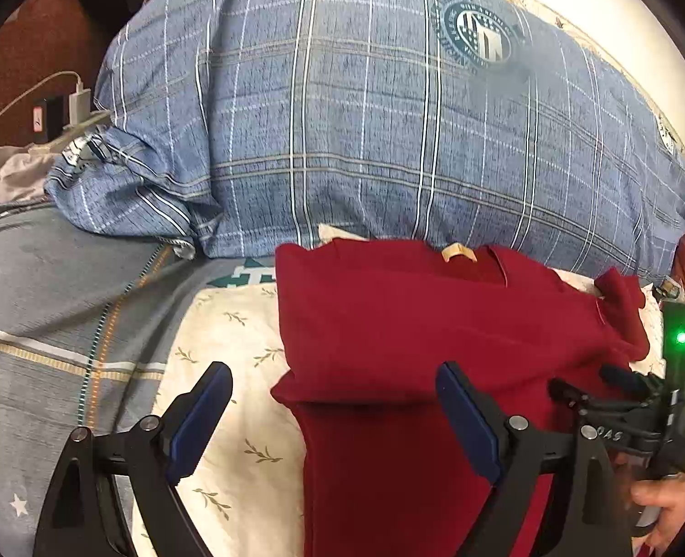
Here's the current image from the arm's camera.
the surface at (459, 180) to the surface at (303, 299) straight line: 22.9 cm
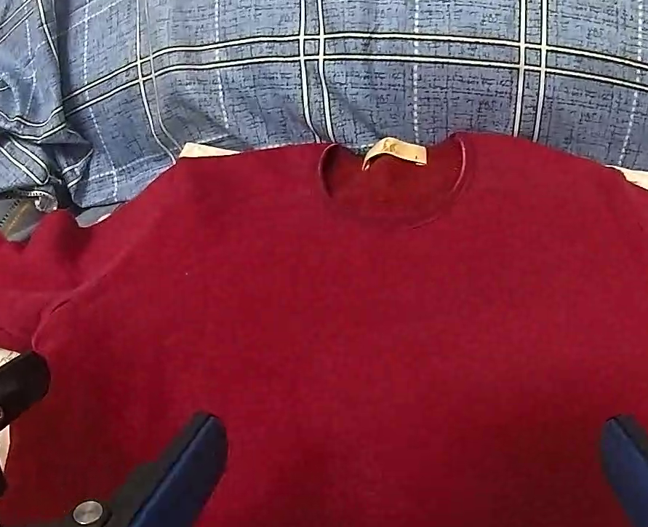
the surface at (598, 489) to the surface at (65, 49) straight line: 50.4 cm
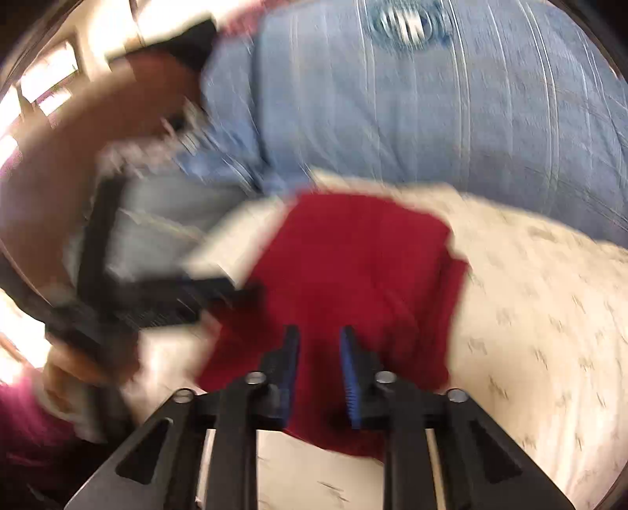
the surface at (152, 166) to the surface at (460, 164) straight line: 63.2 cm
